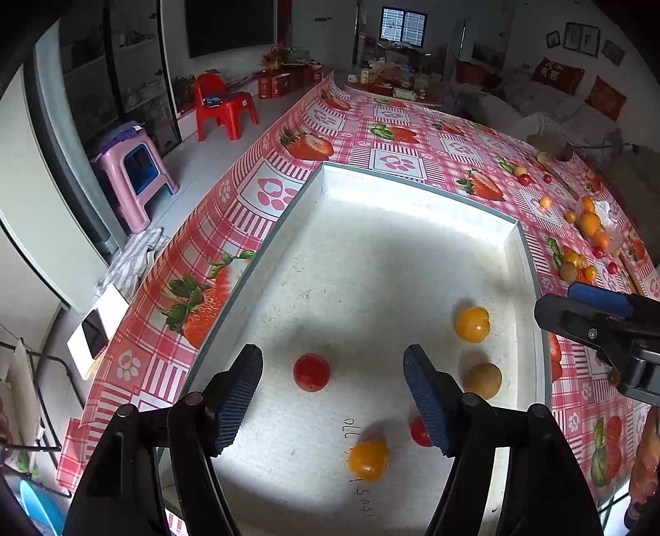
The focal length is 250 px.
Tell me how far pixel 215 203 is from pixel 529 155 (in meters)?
0.705

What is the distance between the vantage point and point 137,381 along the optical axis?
0.109m

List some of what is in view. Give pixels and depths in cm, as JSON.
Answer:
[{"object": "tan fruit", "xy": [482, 380], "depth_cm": 12.2}, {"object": "white tray", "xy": [412, 198], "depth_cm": 22.5}, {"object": "orange fruit", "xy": [472, 324], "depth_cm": 14.5}, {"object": "small red tomato", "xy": [419, 431], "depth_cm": 11.8}, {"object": "pink stool", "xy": [132, 173], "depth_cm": 85.2}]

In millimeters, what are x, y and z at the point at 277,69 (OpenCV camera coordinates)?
(-685, -2638, 2294)

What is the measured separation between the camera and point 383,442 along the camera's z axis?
4.77 inches

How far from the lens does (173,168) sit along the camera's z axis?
4.283 ft

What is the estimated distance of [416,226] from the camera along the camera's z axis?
22.6cm

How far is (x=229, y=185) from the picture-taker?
19.1 centimetres

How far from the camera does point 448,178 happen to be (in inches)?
11.74

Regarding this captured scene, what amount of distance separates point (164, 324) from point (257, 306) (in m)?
0.066

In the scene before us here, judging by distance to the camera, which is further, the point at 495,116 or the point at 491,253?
the point at 495,116

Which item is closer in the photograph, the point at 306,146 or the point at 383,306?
the point at 383,306

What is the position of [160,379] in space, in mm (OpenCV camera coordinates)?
(-106, 60, 123)

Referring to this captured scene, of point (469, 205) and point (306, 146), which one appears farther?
point (306, 146)

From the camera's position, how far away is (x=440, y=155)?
0.342 metres

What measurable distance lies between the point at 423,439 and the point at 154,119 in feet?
6.564

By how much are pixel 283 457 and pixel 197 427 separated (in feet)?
0.247

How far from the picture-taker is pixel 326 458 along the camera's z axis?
0.115 metres
